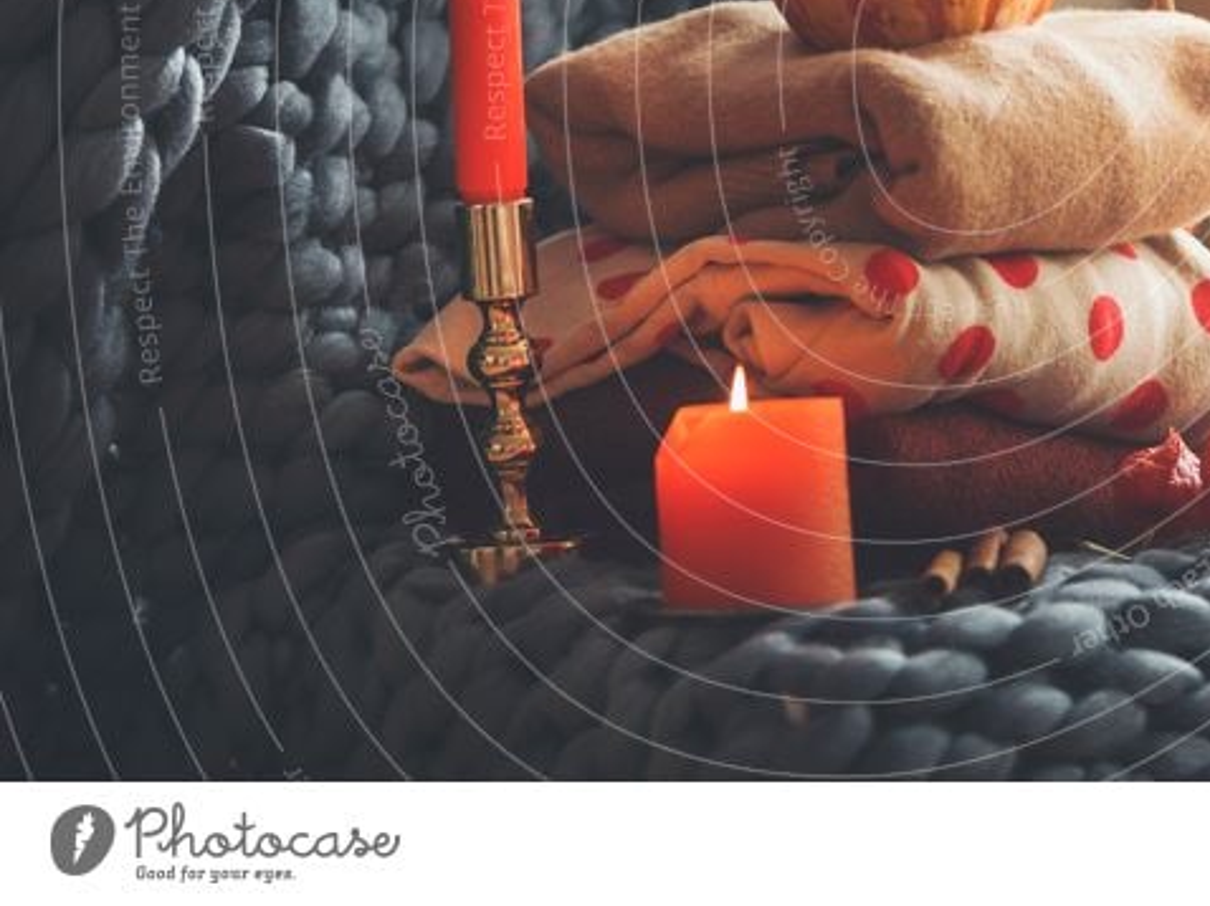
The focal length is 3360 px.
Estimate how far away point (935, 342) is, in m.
1.005
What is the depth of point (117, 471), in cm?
108.6
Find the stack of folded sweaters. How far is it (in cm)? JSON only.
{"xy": [927, 259], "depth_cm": 102.1}
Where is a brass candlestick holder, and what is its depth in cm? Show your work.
Location: (502, 380)
Edge pixels: (497, 203), (507, 578)
Span in pixels = √((507 - 497)² + (578 - 203)²) = 375 px
Actual span ≈ 11.4 cm
Distance from the camera = focal length · actual span / span in pixels = 3360 · 11.4 / 375 = 102.1 cm
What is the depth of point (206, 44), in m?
1.046
